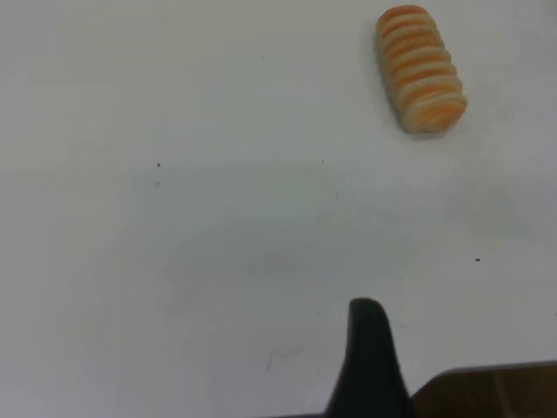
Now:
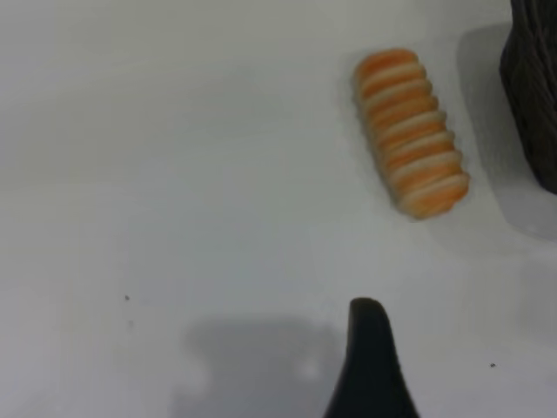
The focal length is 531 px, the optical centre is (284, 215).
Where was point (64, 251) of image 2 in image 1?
[111, 127]
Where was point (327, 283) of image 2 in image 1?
[333, 178]
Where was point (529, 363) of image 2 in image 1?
[513, 263]
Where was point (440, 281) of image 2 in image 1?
[435, 189]
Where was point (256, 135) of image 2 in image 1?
[287, 64]
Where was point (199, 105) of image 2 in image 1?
[243, 39]
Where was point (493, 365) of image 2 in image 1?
[478, 260]
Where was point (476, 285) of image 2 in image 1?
[468, 195]
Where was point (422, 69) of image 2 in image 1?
[433, 21]
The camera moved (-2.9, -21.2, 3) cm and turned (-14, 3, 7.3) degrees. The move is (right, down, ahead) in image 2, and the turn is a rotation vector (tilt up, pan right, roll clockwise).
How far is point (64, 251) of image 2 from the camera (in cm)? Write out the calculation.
Match in image 1: (111, 127)
Lens distortion: small
With the camera's turn undone = (111, 127) rotated by (14, -3, -7.3) degrees = (47, 10)
Shift in y = 10 − 251 = -241 px
Pixels from centre = 10 − 215 = -205 px
Depth = (focal length × move down − pixels from centre × move ahead) / shift = (531 × (-21.2) − (-205) × 3) / (-241) = (-11257.2 − (-615)) / (-241) = -10642.2 / (-241) = 44.2 cm
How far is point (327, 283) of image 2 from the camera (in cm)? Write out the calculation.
Match in image 1: (333, 178)
Lens distortion: small
With the camera's turn undone = (333, 178) rotated by (14, -3, -7.3) degrees = (293, 39)
Shift in y = 39 − 283 = -244 px
Pixels from centre = 39 − 215 = -176 px
Depth = (focal length × move down − pixels from centre × move ahead) / shift = (531 × (-21.2) − (-176) × 3) / (-244) = (-11257.2 − (-528)) / (-244) = -10729.2 / (-244) = 44.0 cm
